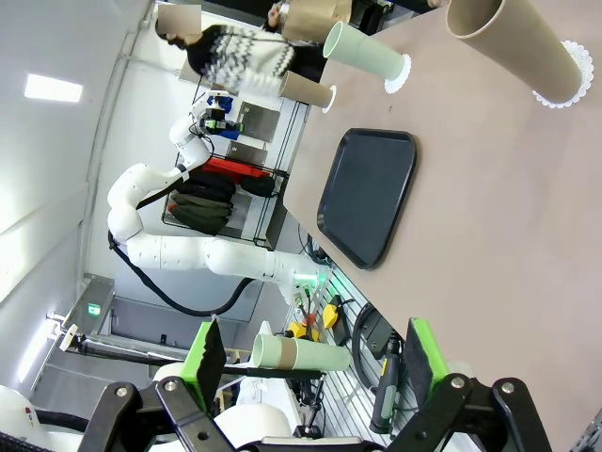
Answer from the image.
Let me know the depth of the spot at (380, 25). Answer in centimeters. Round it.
The camera is 273 centimeters from the spot at (380, 25).
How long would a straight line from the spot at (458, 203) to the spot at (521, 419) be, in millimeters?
roughly 409 millimeters
